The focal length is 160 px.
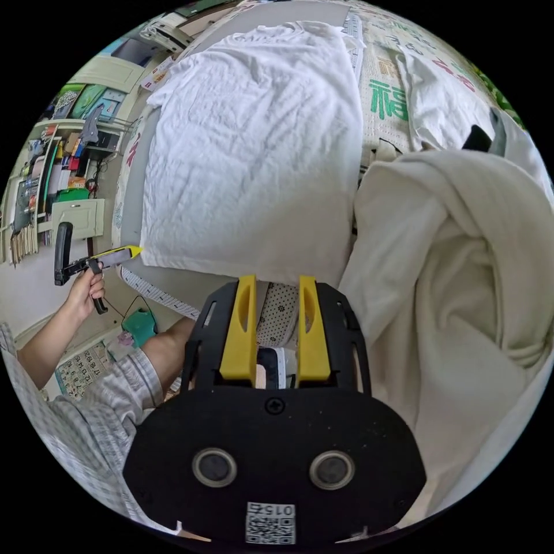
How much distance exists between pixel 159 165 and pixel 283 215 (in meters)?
0.276

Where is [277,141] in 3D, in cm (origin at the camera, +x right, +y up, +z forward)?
(0.3, 19.8, 18.4)

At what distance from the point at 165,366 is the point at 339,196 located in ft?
1.725

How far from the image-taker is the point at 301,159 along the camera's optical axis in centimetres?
18.7

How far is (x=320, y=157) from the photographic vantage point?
18.0 cm

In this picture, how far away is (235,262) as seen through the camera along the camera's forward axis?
241mm

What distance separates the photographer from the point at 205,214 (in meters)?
0.230

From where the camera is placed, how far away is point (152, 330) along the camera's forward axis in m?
1.059

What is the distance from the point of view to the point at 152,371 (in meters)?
0.299

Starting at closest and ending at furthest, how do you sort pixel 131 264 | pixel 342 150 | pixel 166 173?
pixel 342 150, pixel 166 173, pixel 131 264

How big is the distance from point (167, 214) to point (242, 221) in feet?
0.519

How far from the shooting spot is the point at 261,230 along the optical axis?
22.1 centimetres

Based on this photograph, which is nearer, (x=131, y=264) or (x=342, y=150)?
(x=342, y=150)

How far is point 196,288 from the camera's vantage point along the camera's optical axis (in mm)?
277

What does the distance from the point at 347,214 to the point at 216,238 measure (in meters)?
0.194

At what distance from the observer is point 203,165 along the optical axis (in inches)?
8.19

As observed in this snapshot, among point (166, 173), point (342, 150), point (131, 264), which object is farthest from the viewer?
point (131, 264)

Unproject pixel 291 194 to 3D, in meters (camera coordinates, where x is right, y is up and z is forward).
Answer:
(0.022, 0.116, 0.204)

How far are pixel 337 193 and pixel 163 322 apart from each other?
54.13 inches

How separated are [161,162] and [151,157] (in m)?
0.052

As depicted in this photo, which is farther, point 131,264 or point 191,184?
point 131,264

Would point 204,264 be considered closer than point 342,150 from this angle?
No

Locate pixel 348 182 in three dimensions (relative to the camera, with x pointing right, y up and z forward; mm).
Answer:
(98, 131, 184)
